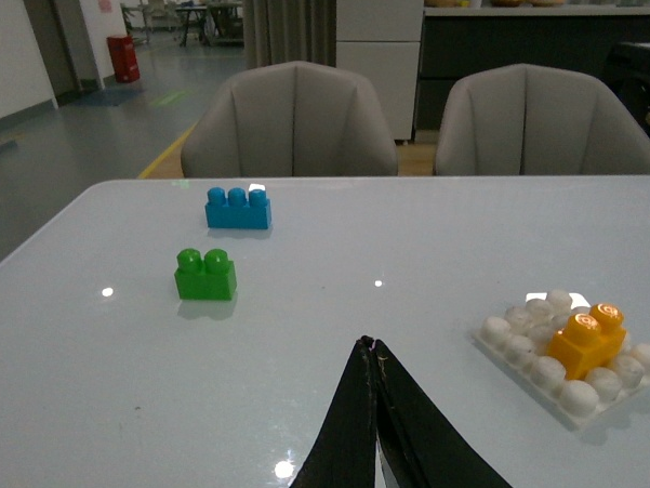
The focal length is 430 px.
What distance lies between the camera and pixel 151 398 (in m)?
0.393

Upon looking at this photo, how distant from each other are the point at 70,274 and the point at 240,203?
9.77 inches

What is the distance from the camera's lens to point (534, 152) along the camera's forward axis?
0.918 m

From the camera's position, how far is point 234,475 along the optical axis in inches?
12.97

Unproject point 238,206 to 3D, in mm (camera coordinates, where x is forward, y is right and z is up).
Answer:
(644, -129, 56)

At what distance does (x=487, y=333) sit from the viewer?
1.455 ft

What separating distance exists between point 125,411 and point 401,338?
0.276 m

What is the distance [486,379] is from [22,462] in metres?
0.406

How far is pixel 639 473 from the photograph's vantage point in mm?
330

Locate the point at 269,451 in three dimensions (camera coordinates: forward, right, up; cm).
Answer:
(34.6, -4.5, -16.8)

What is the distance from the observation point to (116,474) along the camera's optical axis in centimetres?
33.1

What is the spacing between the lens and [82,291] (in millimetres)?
534

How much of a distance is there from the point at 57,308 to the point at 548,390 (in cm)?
53.6

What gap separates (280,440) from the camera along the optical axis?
13.94 inches

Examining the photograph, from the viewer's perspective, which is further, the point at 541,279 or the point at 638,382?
the point at 541,279

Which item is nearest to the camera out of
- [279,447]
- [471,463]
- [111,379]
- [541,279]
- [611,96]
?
[471,463]

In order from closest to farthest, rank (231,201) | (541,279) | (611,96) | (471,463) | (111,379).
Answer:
1. (471,463)
2. (111,379)
3. (541,279)
4. (231,201)
5. (611,96)

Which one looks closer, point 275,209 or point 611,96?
point 275,209

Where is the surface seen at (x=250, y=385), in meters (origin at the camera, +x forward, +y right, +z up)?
(0.405, -0.070, -0.134)

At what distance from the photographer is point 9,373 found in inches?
16.59

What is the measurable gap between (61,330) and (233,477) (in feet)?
0.918

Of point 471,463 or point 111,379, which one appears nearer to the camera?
point 471,463

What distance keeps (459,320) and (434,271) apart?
102 mm
